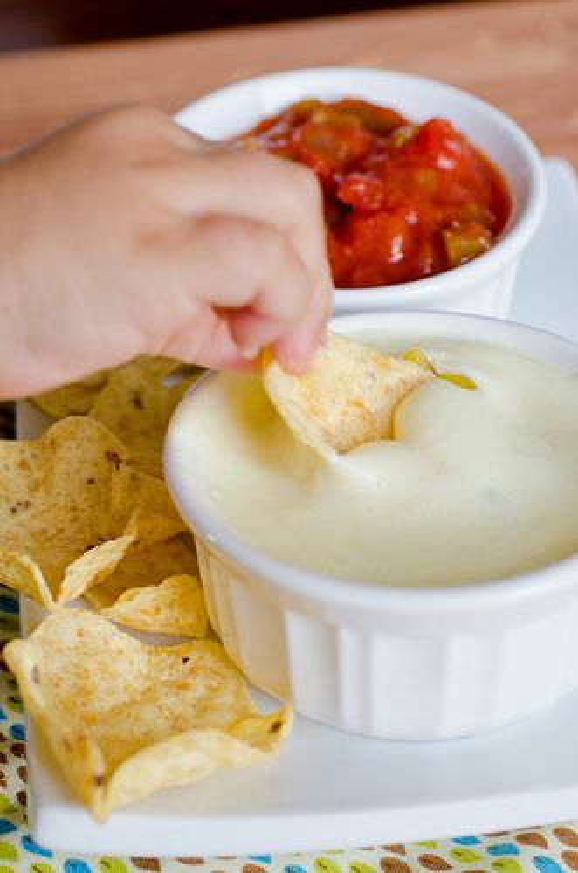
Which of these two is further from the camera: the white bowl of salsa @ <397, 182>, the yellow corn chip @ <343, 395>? The white bowl of salsa.
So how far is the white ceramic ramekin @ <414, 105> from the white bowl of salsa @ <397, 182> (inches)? 2.8 inches.
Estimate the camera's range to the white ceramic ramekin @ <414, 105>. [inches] 27.5 inches.
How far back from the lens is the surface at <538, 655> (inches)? 20.4 inches.
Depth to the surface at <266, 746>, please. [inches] 20.1 inches.
